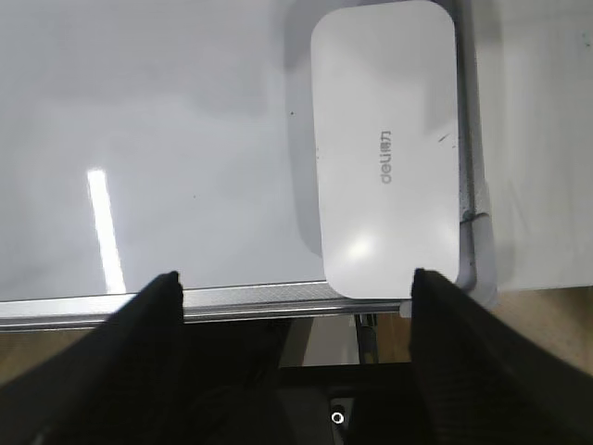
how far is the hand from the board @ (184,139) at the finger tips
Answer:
162 millimeters
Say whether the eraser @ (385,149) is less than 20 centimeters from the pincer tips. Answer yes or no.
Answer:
yes
